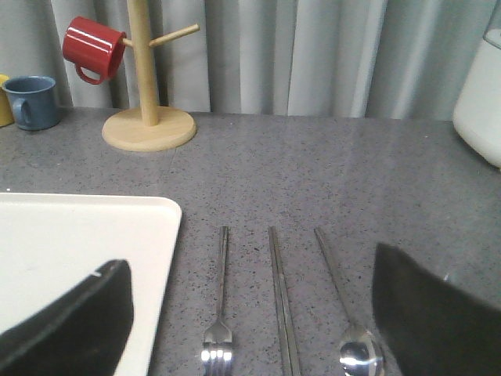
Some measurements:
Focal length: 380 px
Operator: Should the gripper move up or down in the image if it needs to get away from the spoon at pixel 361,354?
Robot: up
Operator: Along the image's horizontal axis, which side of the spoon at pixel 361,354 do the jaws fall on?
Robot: left
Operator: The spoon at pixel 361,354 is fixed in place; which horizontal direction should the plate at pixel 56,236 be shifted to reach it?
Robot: right
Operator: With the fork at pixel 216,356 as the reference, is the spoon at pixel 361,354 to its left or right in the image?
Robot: right
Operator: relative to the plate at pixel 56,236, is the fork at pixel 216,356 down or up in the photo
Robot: down
